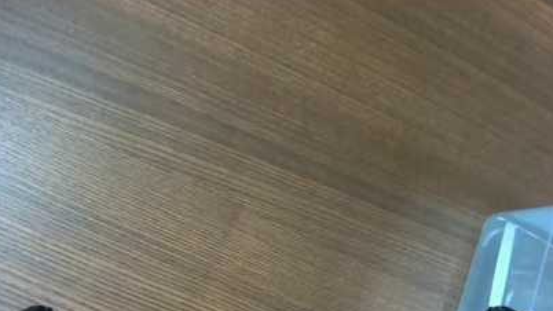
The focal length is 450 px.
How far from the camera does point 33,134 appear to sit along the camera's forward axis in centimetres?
25.4

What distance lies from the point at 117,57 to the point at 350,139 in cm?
16.2

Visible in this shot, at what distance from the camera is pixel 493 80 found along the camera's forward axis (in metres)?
0.363

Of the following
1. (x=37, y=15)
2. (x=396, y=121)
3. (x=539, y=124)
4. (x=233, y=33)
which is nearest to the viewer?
(x=37, y=15)

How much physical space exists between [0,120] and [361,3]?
0.254m

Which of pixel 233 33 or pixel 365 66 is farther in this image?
pixel 365 66

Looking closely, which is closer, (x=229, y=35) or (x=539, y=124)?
(x=229, y=35)

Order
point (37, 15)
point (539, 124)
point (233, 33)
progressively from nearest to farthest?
point (37, 15) → point (233, 33) → point (539, 124)

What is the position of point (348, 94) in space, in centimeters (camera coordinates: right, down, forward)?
(5.1, -4.3, 32.1)

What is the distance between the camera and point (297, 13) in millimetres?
320

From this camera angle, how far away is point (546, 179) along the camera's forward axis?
362mm

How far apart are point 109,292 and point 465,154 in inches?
10.58

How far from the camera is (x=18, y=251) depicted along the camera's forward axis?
241 millimetres

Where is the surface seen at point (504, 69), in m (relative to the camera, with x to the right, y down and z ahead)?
(0.187, -0.070, 0.369)

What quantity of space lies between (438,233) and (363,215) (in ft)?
0.200

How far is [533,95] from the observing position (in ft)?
1.226

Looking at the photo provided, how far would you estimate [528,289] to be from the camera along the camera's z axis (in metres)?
0.336

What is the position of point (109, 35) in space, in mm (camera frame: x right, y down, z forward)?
(-104, -74, 277)

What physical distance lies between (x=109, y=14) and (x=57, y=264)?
154 millimetres

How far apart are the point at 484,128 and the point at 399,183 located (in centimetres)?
9.2

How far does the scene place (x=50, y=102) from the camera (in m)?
0.260

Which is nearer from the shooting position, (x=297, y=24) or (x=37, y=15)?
(x=37, y=15)

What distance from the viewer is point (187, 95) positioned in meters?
0.286
